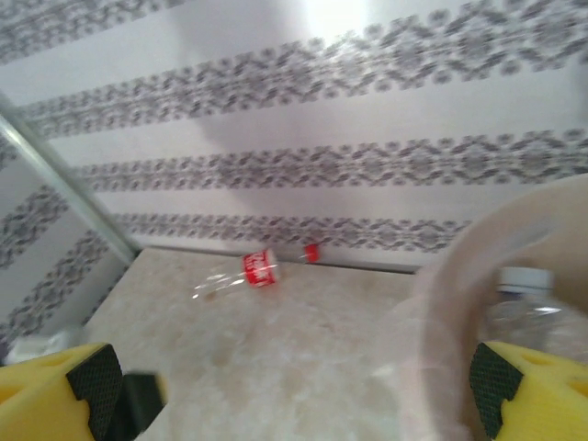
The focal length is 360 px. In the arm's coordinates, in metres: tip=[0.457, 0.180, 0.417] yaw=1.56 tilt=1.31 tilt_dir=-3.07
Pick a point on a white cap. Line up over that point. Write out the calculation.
White cap: at (517, 279)
Spot straight below the gripper: below the picture
Error right in the picture ≈ 0.116 m
Error up in the picture ≈ 0.115 m
Picture right, in the arm's axes = (cos(yaw), sin(yaw)) = (cos(1.56), sin(1.56)) = (0.011, 1.000)
Picture up, in the arm's axes = (-sin(yaw), cos(yaw)) = (-1.000, 0.011)
Move = error right · picture right + error up · picture up = 0.116 · (0.011, 1.000) + 0.115 · (-1.000, 0.011) = (-0.114, 0.117) m
Target = tip + move = (0.457, 0.180) + (-0.114, 0.117) = (0.343, 0.297) m
Length of the move = √((-0.114)² + 0.117²) = 0.163 m
Lined up already (within 0.02 m)? 0.163 ≥ 0.02, so no
